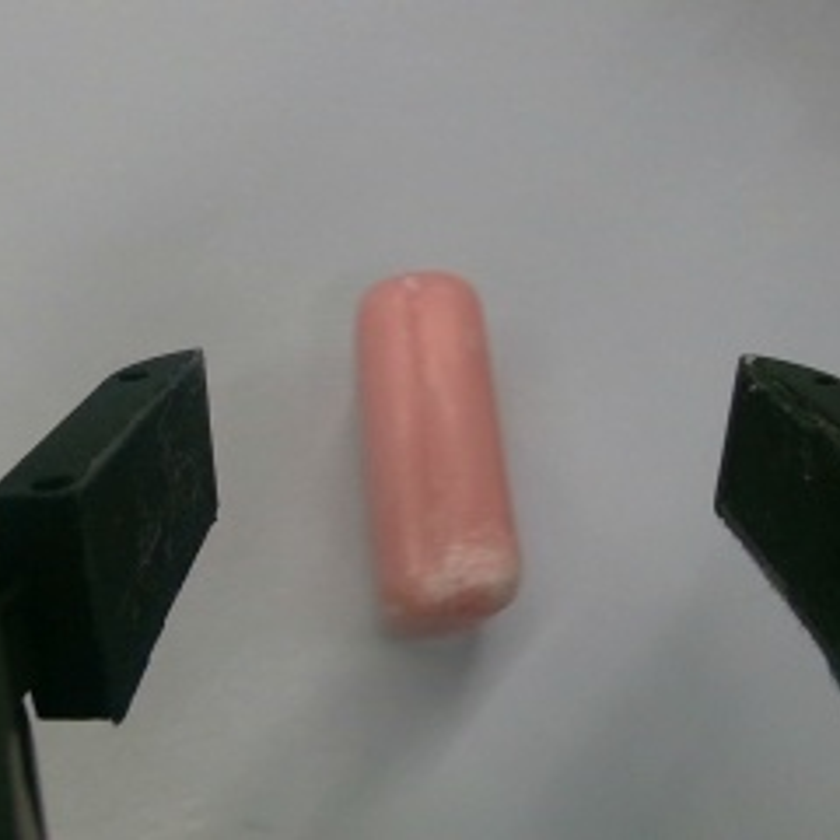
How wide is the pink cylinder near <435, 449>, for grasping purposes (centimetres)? Approximately 3.1 cm.
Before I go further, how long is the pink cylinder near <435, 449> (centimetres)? Approximately 7.7 cm.
